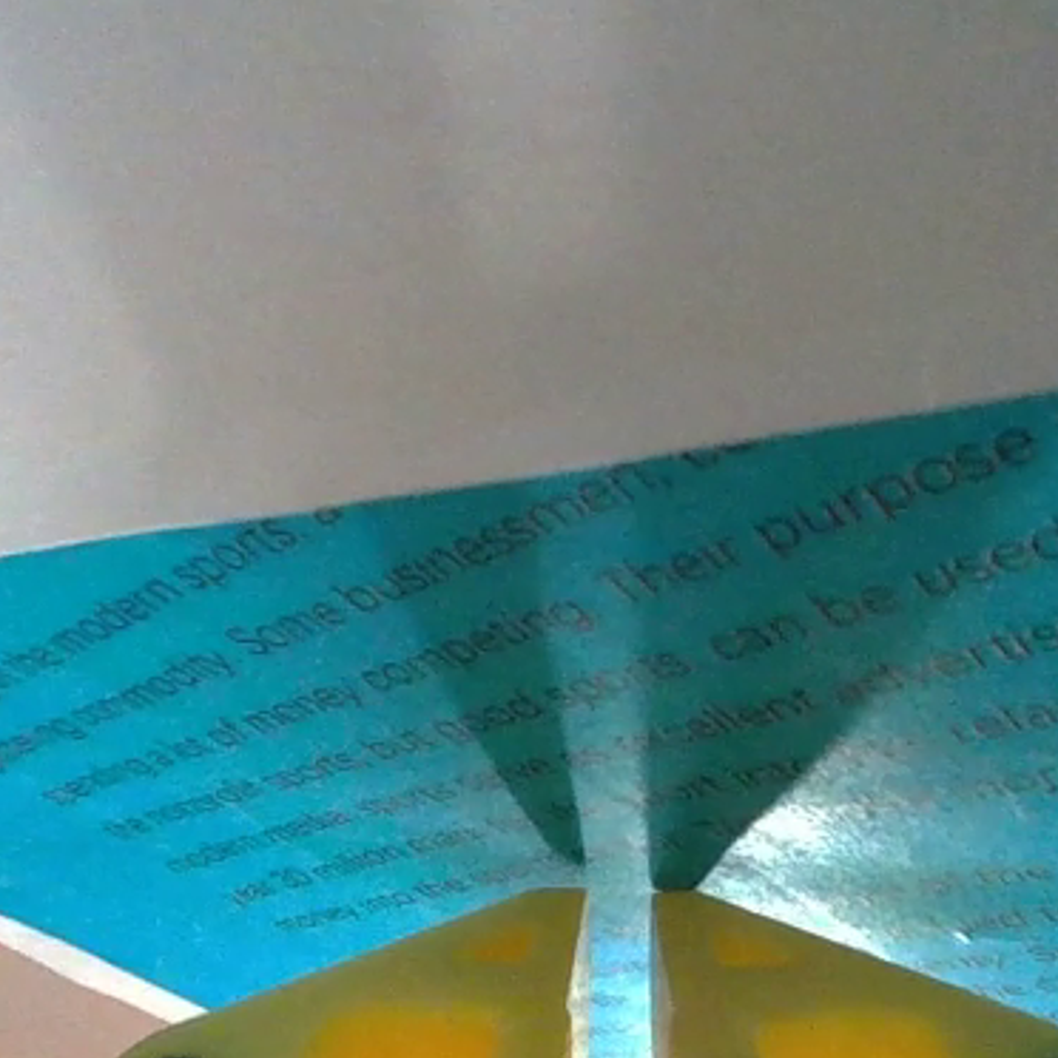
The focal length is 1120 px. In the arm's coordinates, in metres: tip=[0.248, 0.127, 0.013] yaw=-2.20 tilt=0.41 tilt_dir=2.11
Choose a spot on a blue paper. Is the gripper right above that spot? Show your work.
Blue paper: pixel (612, 925)
Where the gripper would land: (624, 925)
Error right in the image: about -0.001 m
Error up in the image: about -0.001 m
Image right, in the arm's axes = (cos(yaw), sin(yaw)) = (cos(-2.20), sin(-2.20)) = (-0.589, -0.808)
Image up, in the arm's axes = (-sin(yaw), cos(yaw)) = (0.808, -0.589)
Move = error right * image right + error up * image up = -0.001 * (-0.589, -0.808) + (-0.001) * (0.808, -0.589) = (0.000, 0.001) m
Goal = tip + move = (0.248, 0.127) + (0.000, 0.001) = (0.248, 0.128) m
Distance to move = sqrt(0.000^2 + 0.001^2) = 0.001 m
Lined up (within 0.02 m)? 0.001 < 0.02, so yes
